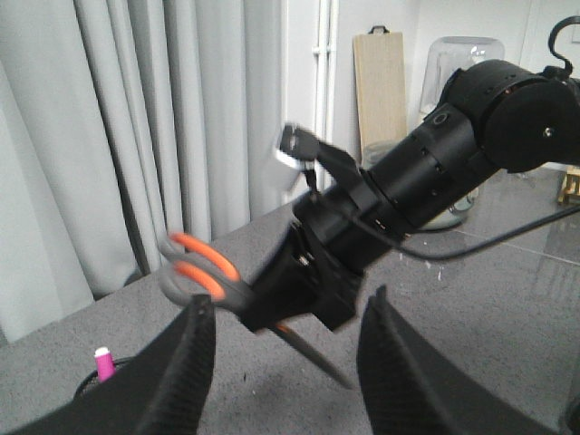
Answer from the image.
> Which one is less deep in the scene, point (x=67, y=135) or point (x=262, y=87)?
Point (x=67, y=135)
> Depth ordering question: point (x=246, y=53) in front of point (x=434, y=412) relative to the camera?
No
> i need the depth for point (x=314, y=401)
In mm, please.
533 mm
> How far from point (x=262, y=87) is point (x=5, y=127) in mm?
501 mm
